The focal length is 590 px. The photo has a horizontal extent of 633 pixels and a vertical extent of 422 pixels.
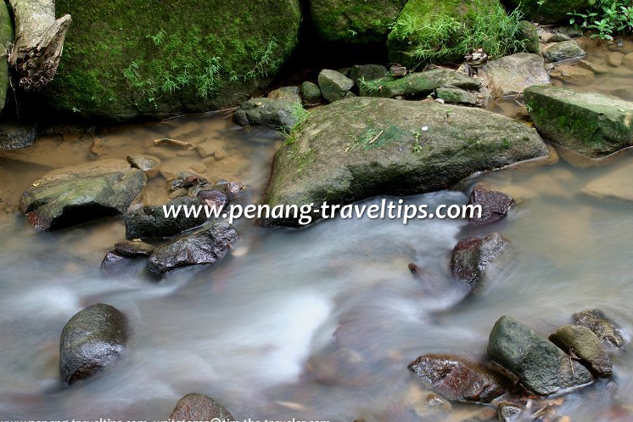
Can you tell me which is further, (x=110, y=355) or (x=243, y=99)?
(x=243, y=99)

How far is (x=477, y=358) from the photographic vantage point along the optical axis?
3778 millimetres

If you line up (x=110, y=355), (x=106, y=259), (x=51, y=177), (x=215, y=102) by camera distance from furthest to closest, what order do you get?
(x=215, y=102)
(x=51, y=177)
(x=106, y=259)
(x=110, y=355)

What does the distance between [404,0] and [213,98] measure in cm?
257

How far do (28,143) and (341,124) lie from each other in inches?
133

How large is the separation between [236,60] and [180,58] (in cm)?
62

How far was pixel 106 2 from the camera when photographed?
6111 mm

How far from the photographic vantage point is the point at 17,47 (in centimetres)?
528

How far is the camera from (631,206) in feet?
16.3

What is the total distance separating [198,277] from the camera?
4719mm

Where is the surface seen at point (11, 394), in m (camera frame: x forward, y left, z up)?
(3.83, 1.98, -1.19)

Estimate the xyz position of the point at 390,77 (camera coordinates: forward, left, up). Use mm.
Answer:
(6828, -868, 1555)

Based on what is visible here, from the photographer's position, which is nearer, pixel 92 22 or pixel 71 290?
pixel 71 290

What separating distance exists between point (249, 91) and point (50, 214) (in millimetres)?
2733

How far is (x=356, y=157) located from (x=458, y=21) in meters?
2.82

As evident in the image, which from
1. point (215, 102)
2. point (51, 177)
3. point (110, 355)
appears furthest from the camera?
point (215, 102)

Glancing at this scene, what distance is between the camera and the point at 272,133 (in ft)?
21.1

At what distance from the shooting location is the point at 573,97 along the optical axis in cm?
572

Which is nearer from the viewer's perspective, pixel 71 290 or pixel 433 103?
pixel 71 290

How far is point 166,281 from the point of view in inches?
184

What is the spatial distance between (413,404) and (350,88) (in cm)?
416

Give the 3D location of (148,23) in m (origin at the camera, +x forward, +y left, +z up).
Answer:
(6.29, 1.79, 2.01)

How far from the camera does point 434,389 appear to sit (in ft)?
11.8
